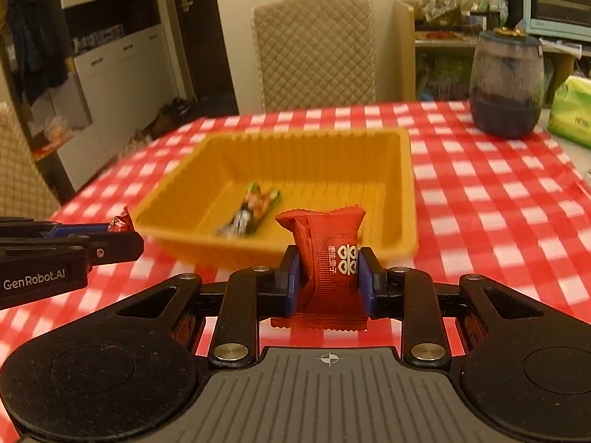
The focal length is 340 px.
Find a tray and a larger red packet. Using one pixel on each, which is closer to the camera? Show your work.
Tray: pixel (318, 170), depth ≈ 43.0 cm
Larger red packet: pixel (326, 237), depth ≈ 13.6 cm
Comparison: 13.6 < 43.0
Closer: larger red packet
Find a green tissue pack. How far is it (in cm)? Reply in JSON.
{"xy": [585, 107], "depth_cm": 43.4}
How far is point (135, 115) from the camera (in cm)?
239.8
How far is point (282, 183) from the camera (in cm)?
44.1
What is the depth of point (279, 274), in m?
0.099
